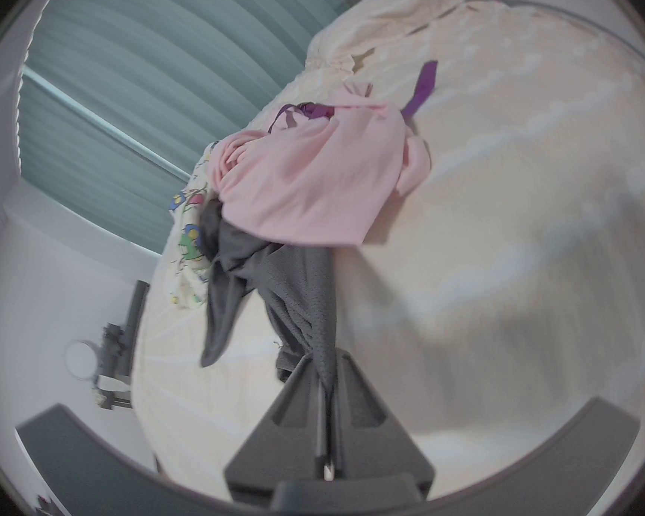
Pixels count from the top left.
Along the viewing direction, how far away is the spot at pixel 487,254? Around 0.080 m.
How much distance separates the camera from the spot at pixel 296,207? Somewhere near 0.125 m.
What's the distance from my viewpoint to the spot at pixel 282,298? 0.124 m or so.
Figure out whether the spot at pixel 236,313 or the spot at pixel 382,128 is nearer the camera. Looks like the spot at pixel 382,128.
Please report the distance between the lens and the spot at pixel 354,121. The depth is 0.124 m.
What distance is the spot at pixel 272,217 from the camera at? The depth is 0.130 m.
I need the actual distance from the spot at pixel 382,128 to the spot at pixel 296,207, not the on-screen one. Around 0.085 m, point to point.
